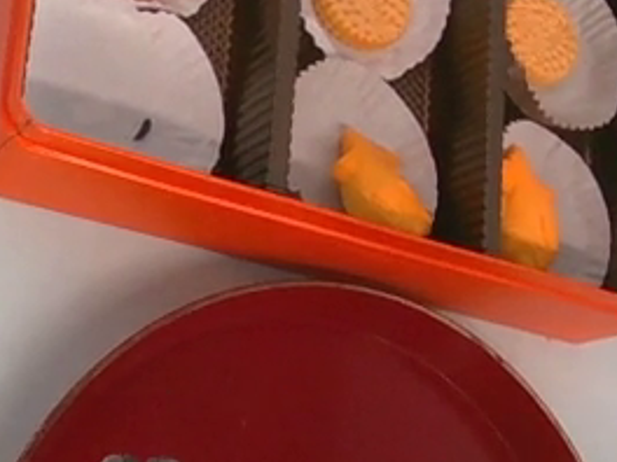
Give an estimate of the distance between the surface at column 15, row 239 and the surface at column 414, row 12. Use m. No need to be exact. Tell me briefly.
Roughly 0.22 meters in a straight line.
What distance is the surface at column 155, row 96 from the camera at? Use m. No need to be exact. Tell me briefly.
Roughly 0.40 meters from the viewpoint.
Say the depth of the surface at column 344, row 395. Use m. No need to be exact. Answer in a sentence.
The depth is 0.42 meters.
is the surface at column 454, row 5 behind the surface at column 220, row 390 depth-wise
yes
